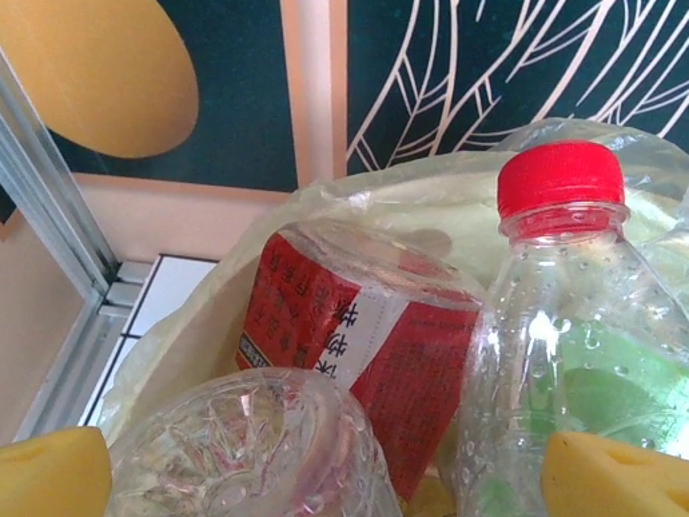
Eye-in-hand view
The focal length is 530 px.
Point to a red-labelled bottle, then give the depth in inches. (x=361, y=342), 5.5 inches
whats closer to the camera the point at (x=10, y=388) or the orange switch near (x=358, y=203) I can't spot any orange switch.
